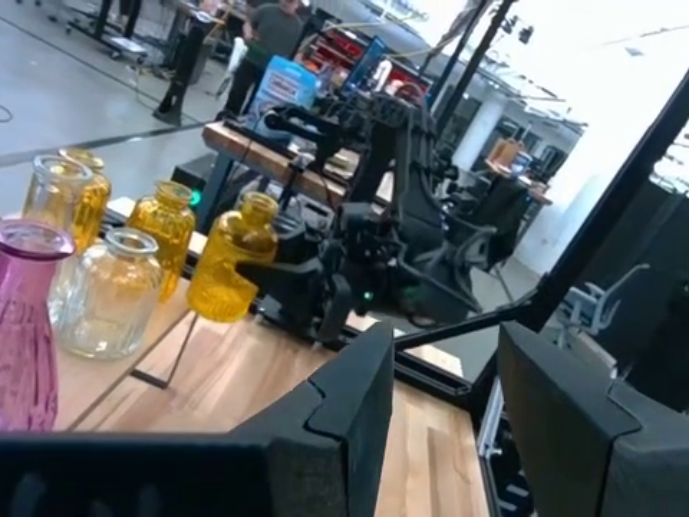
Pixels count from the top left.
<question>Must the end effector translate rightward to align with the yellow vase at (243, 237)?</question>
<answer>no</answer>
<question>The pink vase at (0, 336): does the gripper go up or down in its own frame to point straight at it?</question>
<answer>down</answer>
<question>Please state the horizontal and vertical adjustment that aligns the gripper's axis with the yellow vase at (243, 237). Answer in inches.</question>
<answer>left: 6.5 in, then down: 2.7 in</answer>
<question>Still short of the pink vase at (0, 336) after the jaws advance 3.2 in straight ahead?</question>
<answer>yes</answer>
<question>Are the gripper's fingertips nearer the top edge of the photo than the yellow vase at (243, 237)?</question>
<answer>no</answer>
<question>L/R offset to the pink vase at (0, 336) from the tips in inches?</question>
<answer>left: 8.5 in</answer>
